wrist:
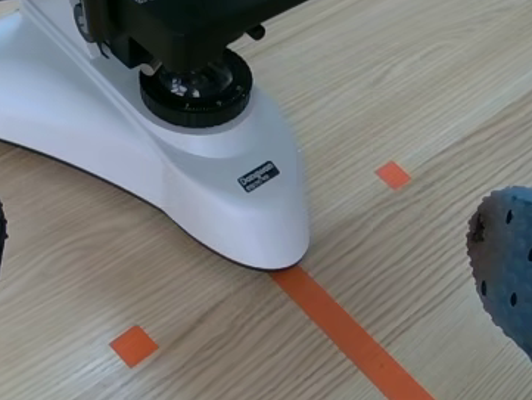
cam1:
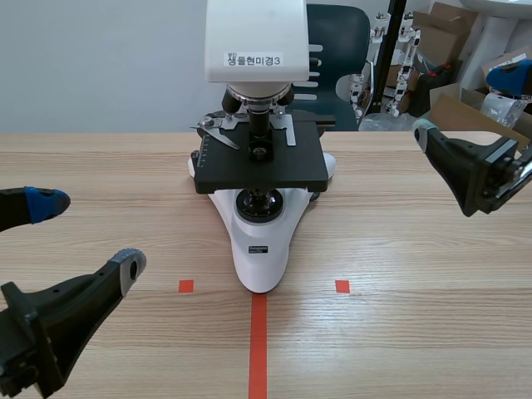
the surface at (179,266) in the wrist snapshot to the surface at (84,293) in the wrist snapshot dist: 0.058 m
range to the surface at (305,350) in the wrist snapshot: 0.326 m
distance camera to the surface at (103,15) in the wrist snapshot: 0.225 m
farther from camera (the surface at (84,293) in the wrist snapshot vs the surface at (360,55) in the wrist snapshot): The surface at (360,55) in the wrist snapshot
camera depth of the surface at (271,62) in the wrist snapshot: 0.482 m
